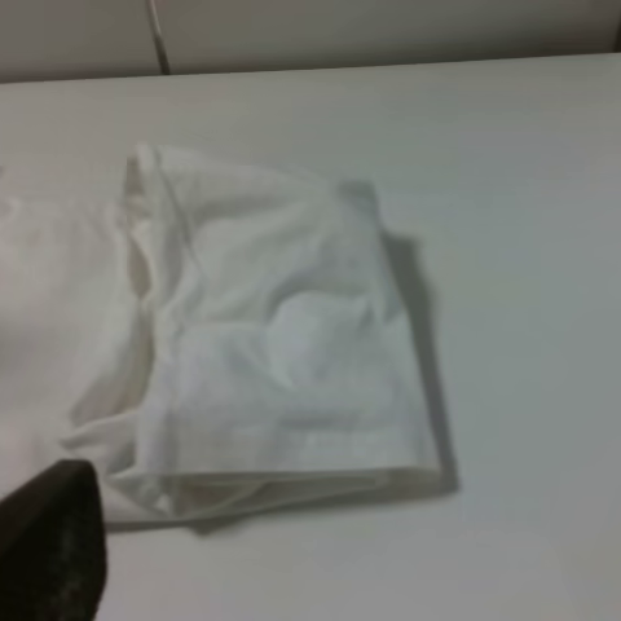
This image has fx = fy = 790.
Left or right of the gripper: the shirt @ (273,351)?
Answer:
left
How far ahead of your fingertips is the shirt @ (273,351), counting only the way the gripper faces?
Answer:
about 11.6 in
